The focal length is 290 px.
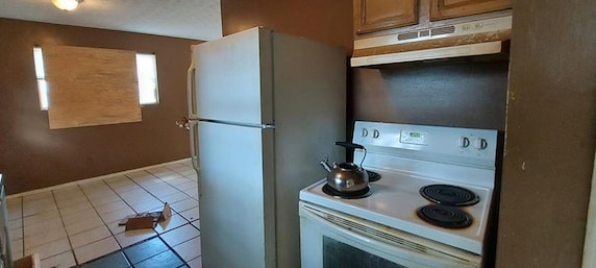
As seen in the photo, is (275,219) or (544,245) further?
(275,219)

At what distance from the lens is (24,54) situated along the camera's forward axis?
144 inches

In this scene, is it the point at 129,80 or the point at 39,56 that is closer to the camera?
the point at 39,56

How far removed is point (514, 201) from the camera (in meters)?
0.51

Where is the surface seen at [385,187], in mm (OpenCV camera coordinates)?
(429, 261, 1447)

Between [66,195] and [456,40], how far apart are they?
463 centimetres

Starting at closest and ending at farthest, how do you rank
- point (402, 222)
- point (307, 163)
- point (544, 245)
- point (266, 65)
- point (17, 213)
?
point (544, 245) < point (402, 222) < point (266, 65) < point (307, 163) < point (17, 213)

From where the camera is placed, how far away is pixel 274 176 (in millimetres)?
1493

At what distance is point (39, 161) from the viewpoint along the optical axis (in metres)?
3.90

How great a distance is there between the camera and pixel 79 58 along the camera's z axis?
4010mm

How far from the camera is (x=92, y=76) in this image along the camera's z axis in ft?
13.6

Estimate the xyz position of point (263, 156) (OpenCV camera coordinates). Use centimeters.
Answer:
(-17, 11, 143)

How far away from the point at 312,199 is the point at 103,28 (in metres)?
4.39

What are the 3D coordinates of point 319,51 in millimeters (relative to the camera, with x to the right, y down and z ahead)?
(124, -478, 1688)

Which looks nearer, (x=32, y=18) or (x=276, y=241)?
(x=276, y=241)

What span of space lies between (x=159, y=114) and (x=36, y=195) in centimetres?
190

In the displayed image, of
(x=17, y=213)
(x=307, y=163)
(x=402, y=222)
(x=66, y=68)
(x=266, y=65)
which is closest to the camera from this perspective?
(x=402, y=222)

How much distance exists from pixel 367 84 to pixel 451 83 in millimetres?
505

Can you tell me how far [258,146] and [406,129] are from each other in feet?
2.77

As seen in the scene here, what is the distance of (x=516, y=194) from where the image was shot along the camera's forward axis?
1.64 feet

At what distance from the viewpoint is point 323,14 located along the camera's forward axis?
6.76ft

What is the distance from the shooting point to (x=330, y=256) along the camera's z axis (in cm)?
126

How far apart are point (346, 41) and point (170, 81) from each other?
13.0 feet
